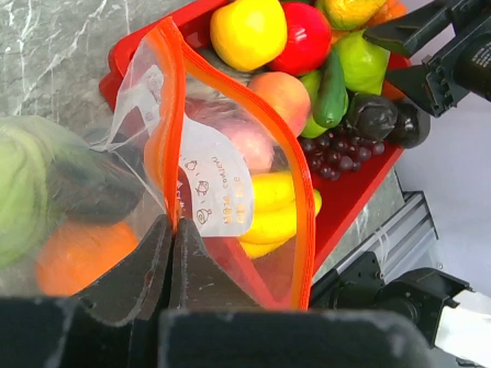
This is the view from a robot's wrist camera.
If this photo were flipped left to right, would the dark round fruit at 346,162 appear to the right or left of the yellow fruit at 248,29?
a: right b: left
b
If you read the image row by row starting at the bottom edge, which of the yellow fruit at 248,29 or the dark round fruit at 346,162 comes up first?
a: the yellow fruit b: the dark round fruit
b
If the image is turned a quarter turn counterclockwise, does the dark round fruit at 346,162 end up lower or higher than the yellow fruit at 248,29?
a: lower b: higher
b
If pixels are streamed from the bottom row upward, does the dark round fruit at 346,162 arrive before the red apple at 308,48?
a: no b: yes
b
